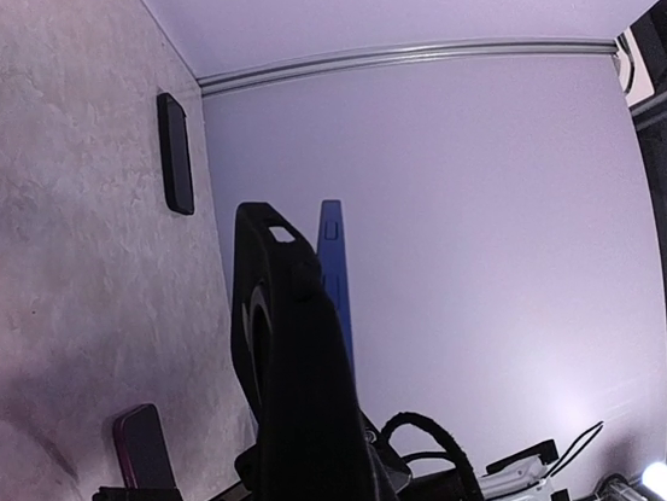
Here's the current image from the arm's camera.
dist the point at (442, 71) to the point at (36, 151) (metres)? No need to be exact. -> 0.78 metres
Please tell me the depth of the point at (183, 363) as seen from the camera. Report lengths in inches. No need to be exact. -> 17 inches
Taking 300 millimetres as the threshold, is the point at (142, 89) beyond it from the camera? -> yep
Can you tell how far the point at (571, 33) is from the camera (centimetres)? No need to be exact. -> 76 centimetres
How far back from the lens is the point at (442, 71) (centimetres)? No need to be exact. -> 80 centimetres
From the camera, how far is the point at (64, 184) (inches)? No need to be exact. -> 10 inches
